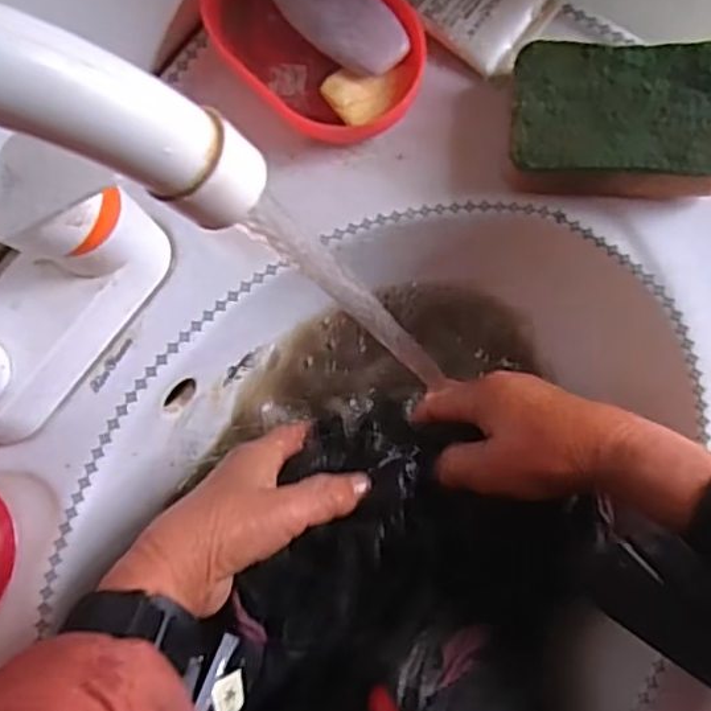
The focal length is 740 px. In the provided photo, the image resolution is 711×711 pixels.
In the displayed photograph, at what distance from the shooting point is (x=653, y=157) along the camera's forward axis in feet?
1.152

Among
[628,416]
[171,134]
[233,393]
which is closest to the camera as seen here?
[171,134]

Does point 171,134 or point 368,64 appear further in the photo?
point 368,64

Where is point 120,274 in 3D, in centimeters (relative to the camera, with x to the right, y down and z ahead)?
(-11.1, -3.8, 36.5)

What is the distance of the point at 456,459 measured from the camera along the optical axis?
35.9 centimetres

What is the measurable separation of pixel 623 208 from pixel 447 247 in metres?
0.109

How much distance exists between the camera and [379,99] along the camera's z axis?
39.2 centimetres

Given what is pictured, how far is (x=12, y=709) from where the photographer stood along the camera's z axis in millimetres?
256

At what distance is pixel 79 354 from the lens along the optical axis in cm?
37.8

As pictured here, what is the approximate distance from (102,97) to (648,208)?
0.307 meters

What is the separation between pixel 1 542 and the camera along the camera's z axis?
369 millimetres

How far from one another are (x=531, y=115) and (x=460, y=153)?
0.047m

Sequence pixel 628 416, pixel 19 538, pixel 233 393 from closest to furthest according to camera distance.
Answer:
pixel 628 416, pixel 19 538, pixel 233 393

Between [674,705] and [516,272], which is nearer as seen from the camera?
[674,705]

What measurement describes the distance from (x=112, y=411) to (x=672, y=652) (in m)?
0.283

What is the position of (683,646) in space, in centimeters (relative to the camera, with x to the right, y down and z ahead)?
(12.8, 11.3, 27.4)

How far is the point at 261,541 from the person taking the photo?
13.73 inches

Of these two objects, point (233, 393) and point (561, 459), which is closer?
point (561, 459)

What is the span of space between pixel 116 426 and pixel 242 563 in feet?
0.325

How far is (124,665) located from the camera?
10.96 inches

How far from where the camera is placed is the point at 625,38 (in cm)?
39.2

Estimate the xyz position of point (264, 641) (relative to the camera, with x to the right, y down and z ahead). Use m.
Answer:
(-0.045, 0.145, 0.373)

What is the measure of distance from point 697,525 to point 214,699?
225 mm
